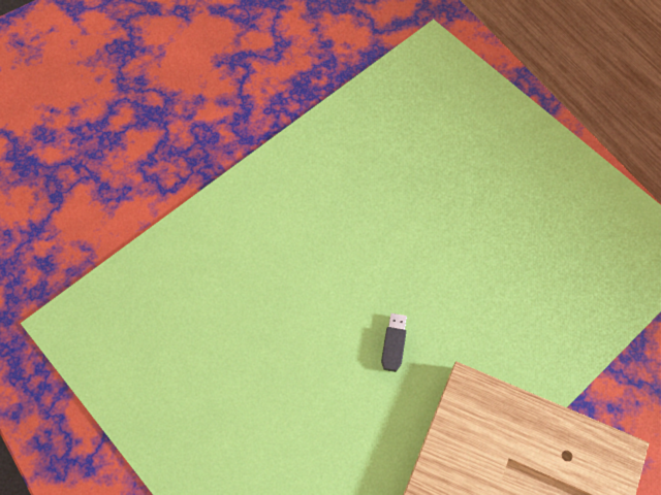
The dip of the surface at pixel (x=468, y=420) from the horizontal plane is 0 degrees.
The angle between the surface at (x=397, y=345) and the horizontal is 0 degrees.
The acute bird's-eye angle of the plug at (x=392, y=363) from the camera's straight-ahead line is 9 degrees.
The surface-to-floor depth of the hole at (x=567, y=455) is 0.006 m.
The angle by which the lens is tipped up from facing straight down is 25 degrees.
